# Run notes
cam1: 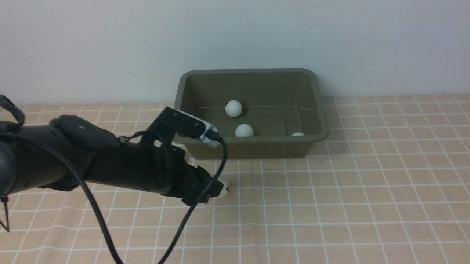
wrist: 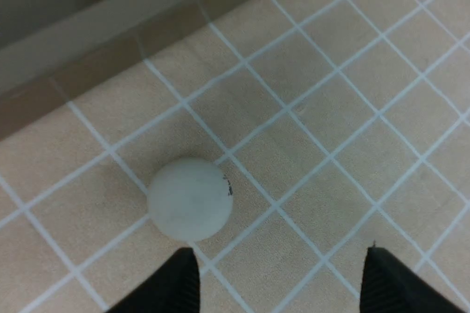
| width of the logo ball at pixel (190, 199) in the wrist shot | 3.8 cm. |
